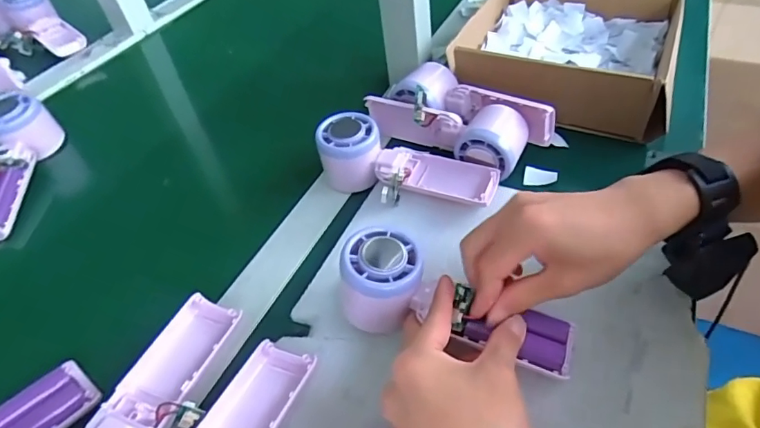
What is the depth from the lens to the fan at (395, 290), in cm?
34.8
